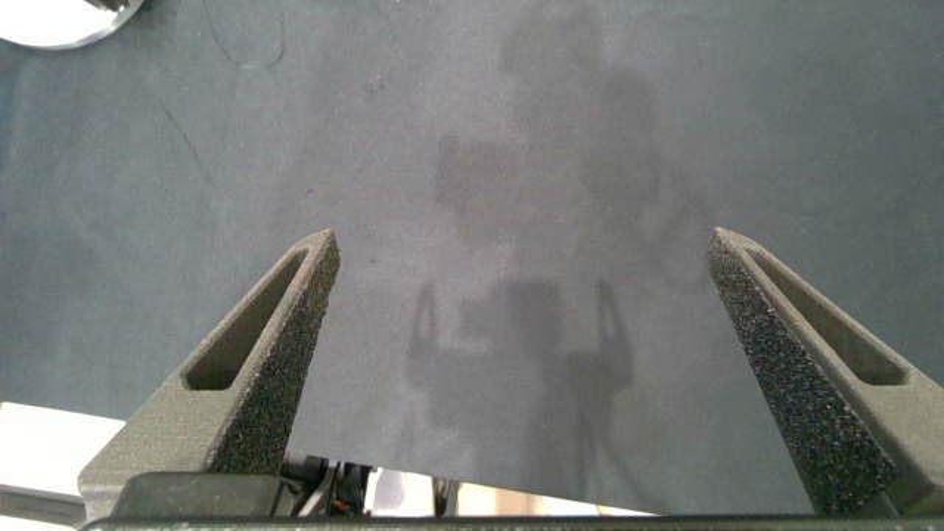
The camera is 284 mm above the table.
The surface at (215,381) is 202 mm above the table.
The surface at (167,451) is 219 mm above the table.
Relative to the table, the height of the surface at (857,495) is 206 mm.
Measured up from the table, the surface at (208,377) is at 203 mm.
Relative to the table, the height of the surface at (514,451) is 0 mm.
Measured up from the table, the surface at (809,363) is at 197 mm.
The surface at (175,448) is 219 mm above the table.
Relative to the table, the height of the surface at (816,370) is 199 mm.
